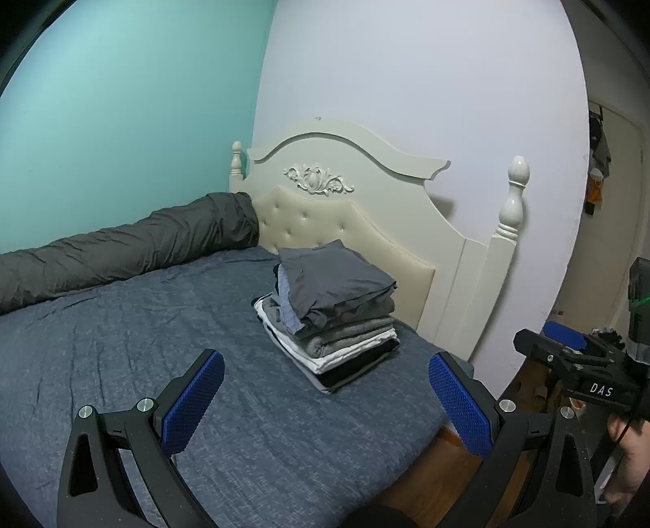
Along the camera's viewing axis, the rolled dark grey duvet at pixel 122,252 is 84 centimetres out.
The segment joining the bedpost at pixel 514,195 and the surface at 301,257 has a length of 55 centimetres.
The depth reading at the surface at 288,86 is 101 centimetres.
